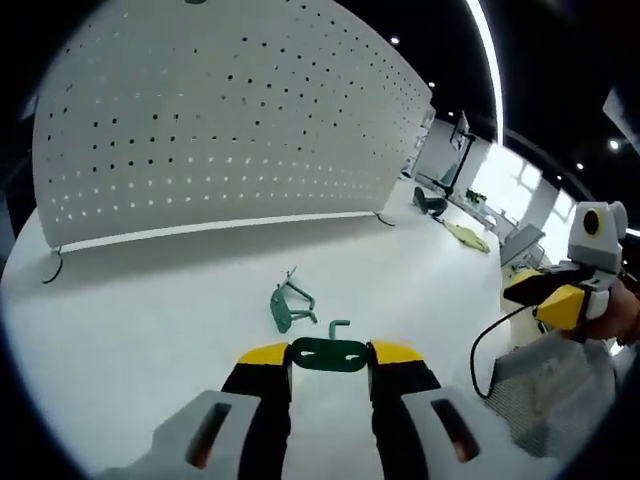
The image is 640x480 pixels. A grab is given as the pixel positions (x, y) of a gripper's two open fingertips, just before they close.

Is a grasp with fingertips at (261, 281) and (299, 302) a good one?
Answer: Yes

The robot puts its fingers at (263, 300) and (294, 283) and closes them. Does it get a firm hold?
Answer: No

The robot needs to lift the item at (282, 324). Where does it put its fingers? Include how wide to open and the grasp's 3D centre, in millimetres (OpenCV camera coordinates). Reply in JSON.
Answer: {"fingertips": [[250, 302], [324, 299]], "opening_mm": 83, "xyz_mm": [-38, 59, 214]}

